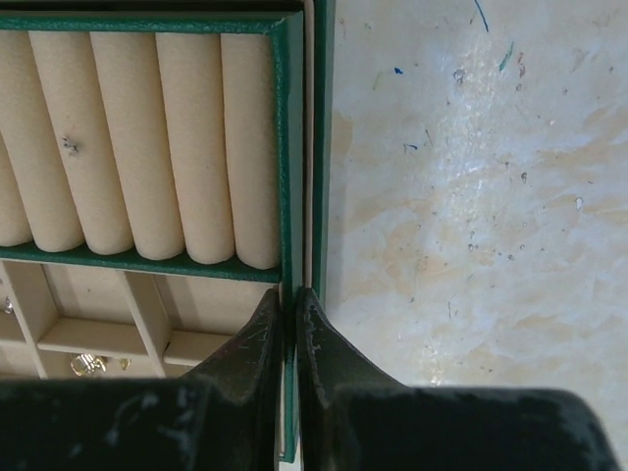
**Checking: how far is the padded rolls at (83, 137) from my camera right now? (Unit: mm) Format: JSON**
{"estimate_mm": 112}

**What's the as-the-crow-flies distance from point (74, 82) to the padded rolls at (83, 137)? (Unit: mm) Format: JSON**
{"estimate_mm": 14}

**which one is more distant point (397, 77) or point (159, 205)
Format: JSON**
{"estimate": "point (397, 77)"}

